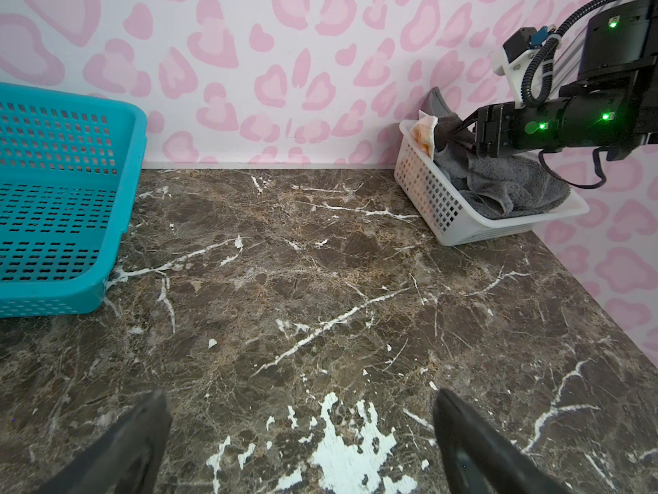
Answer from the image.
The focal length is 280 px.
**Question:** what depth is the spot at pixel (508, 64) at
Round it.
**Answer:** About 16 inches from the camera.

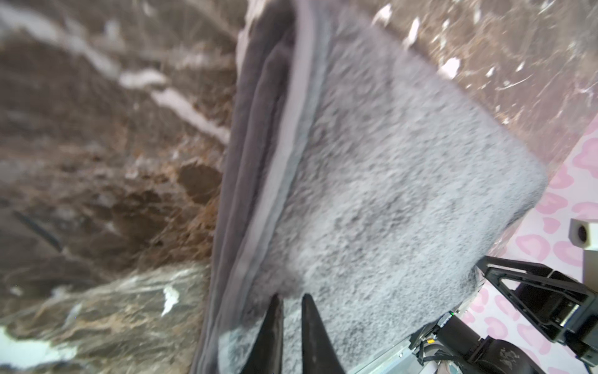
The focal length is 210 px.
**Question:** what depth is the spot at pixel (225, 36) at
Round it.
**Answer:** About 3 inches from the camera.

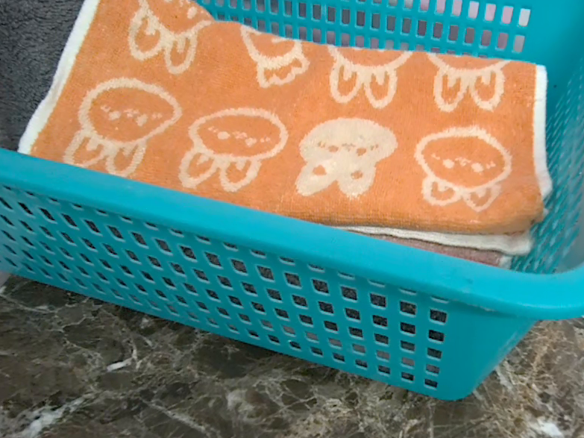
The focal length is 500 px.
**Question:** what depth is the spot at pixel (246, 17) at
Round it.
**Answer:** About 16 inches from the camera.

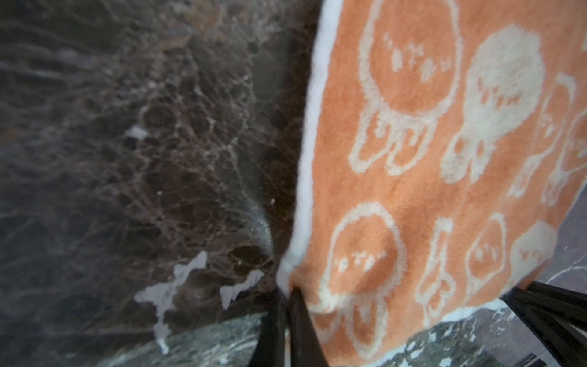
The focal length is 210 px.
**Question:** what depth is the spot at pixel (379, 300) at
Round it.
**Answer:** About 4 inches from the camera.

